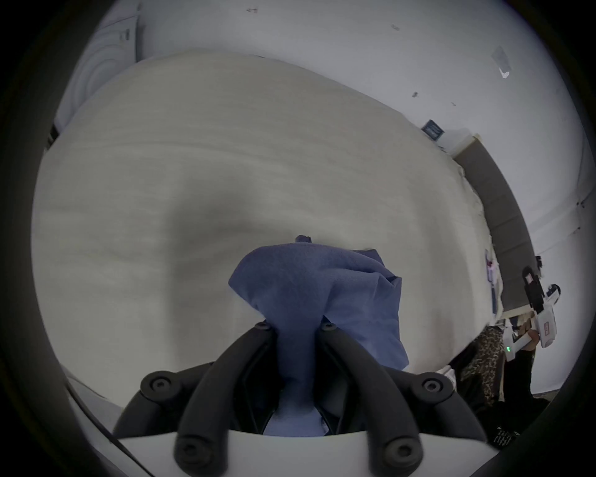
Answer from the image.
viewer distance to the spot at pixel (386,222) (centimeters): 32
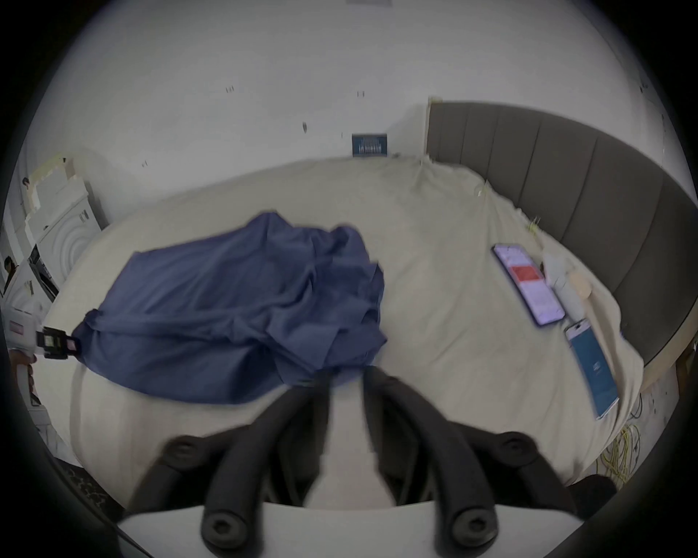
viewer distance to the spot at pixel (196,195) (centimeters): 66
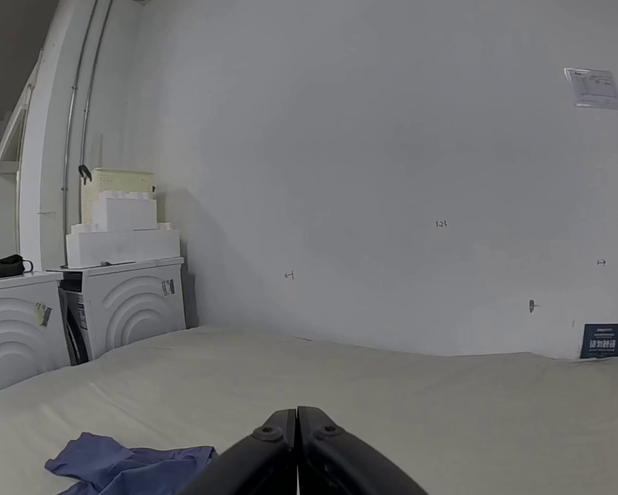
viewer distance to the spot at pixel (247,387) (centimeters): 79
